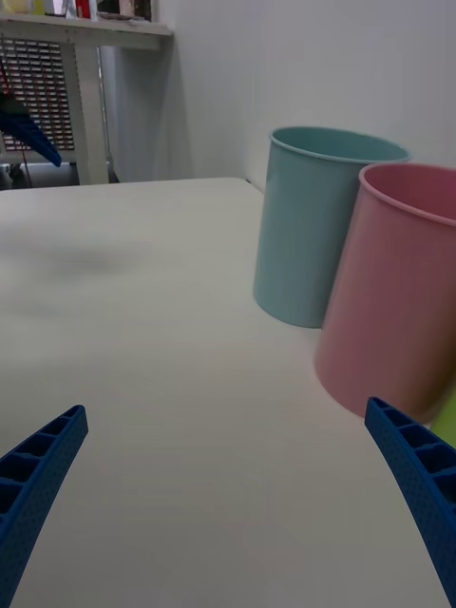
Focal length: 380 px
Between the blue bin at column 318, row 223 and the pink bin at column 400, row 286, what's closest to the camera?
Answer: the pink bin
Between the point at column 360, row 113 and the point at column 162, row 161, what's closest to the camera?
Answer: the point at column 360, row 113
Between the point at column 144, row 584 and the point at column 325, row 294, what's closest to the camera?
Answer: the point at column 144, row 584
